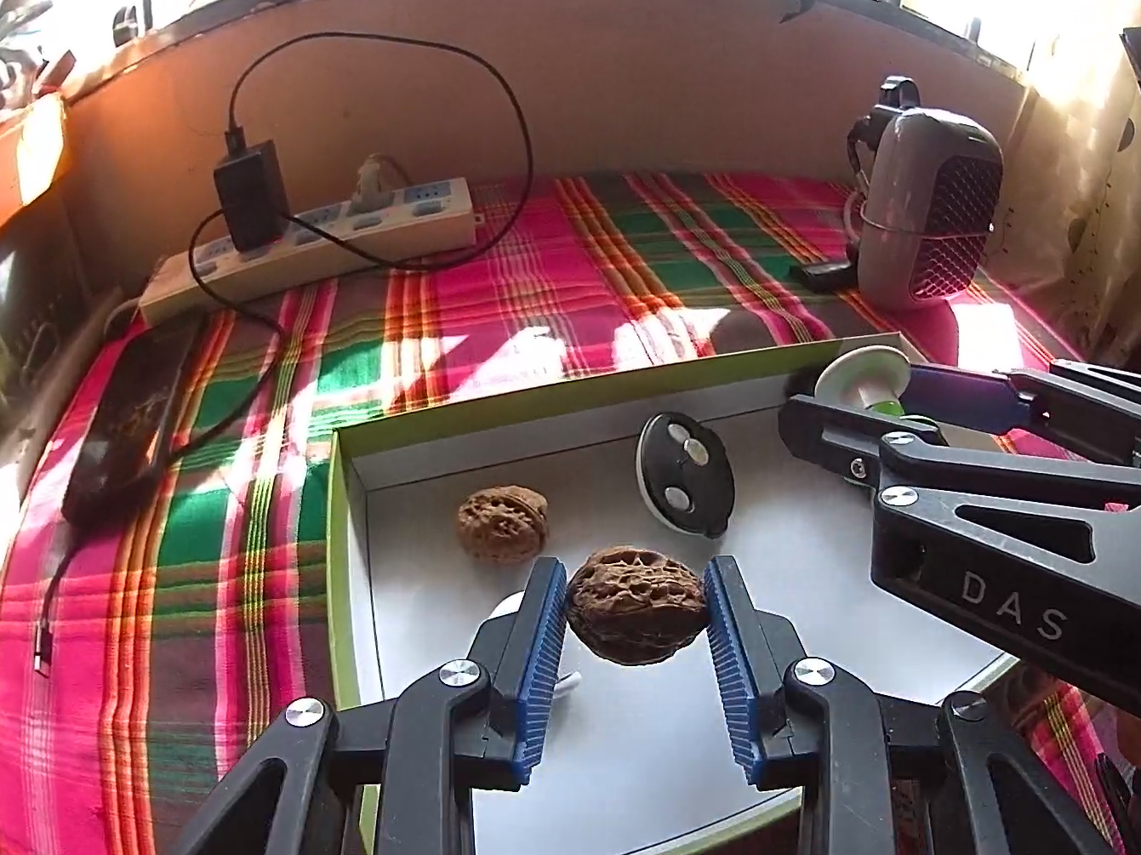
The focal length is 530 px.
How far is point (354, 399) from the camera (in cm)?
21.2
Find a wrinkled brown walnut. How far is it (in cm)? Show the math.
Position in the image: (635, 607)
Edge pixels: (567, 605), (705, 605)
Size in the image = 705 - 567 = 138 px
Real size ≈ 2.9 cm
Depth = focal length · real size / size in the image = 530 · 2.9 / 138 = 11.1 cm
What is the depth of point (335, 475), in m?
0.145
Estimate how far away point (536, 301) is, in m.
0.274
